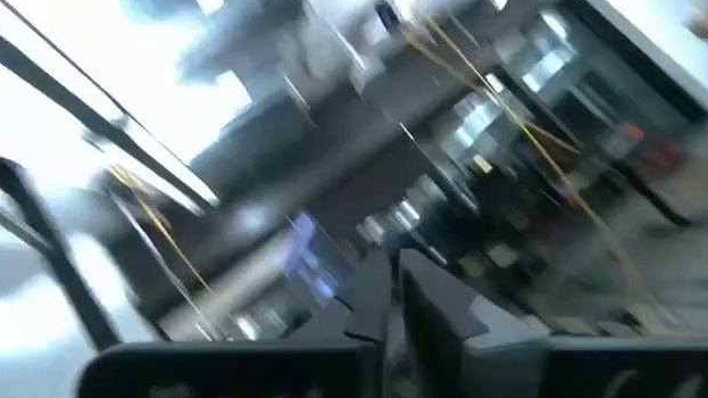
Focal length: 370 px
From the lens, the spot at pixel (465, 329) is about 0.06 m away.
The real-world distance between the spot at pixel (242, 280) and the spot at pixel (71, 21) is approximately 2.43 m.
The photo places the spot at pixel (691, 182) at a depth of 3.31 m.
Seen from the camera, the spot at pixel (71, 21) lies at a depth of 2.22 m.
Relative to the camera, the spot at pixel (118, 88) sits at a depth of 2.70 m.
